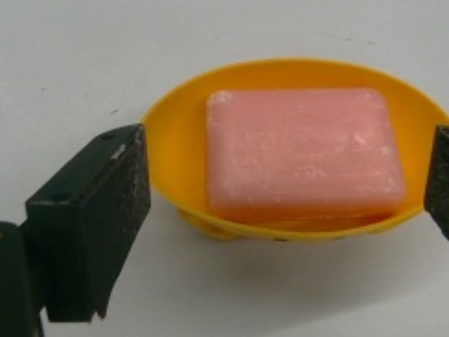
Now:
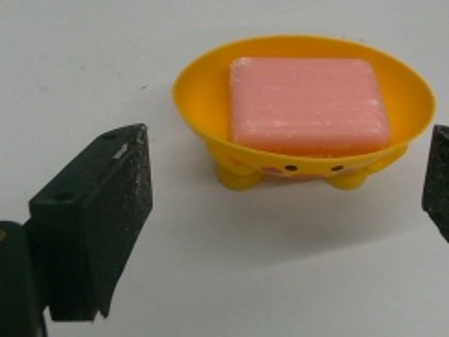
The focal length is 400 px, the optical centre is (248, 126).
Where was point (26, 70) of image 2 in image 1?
out of view
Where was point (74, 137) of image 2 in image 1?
[32, 178]
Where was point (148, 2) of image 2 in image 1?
[120, 3]
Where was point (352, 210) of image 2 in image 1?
[357, 263]
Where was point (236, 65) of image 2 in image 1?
[214, 102]
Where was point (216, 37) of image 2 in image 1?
[199, 45]
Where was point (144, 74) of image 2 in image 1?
[115, 95]
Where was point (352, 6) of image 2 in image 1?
[360, 0]
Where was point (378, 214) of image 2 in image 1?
[387, 267]
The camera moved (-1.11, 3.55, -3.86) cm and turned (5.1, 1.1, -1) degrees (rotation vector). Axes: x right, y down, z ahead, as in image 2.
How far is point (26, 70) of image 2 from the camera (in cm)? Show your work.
Match in image 1: out of view, so can't triangulate
Estimated depth ≈ 25.6 cm
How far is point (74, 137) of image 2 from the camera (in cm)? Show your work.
Match in image 1: (32, 178)
Lens distortion: small
Without the rotation = (32, 178) rotated by (-5.1, -1.1, 1) degrees = (17, 212)
Shift in y = 212 − 137 = 75 px
Pixels from centre = 212 − 126 = 86 px
Depth = (focal length × move down − pixels from centre × move ahead) / shift = (400 × 3.55 − 86 × (-3.86)) / 75 = (1420 − (-331.96)) / 75 = 1751.96 / 75 = 23.4 cm
